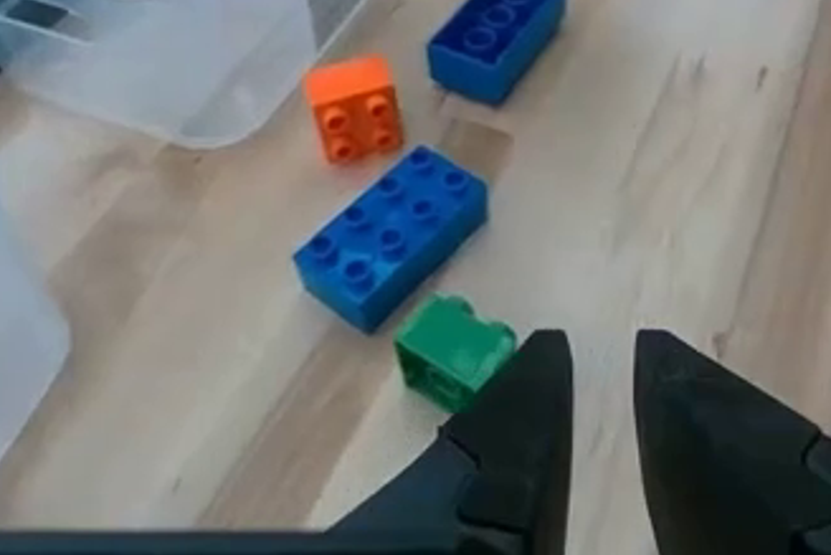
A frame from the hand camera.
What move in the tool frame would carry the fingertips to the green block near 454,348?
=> Left by 3.0 centimetres; down by 5.9 centimetres; forward by 11.7 centimetres.
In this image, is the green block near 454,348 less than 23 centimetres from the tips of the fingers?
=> Yes.
